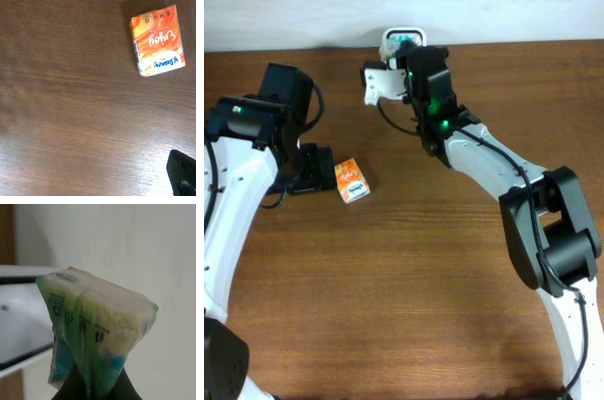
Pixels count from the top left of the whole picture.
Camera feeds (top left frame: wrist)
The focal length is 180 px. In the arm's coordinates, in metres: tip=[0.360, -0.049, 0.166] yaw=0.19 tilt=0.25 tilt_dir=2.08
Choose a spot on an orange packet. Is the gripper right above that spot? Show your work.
Orange packet: pixel (158, 40)
Where the gripper would land: (90, 95)
Error right in the picture: about 0.081 m
Error up in the picture: about 0.077 m
Picture right, in the arm's axes = (cos(yaw), sin(yaw)) = (cos(0.19), sin(0.19)) = (0.982, 0.189)
Picture up, in the arm's axes = (-sin(yaw), cos(yaw)) = (-0.189, 0.982)
Move = error right * picture right + error up * picture up = 0.081 * (0.982, 0.189) + 0.077 * (-0.189, 0.982) = (0.065, 0.091) m
Target = tip + move = (0.360, -0.049) + (0.065, 0.091) = (0.425, 0.042) m
Distance to move = sqrt(0.065^2 + 0.091^2) = 0.112 m
Lined up (within 0.02 m)? 0.112 >= 0.02, so no
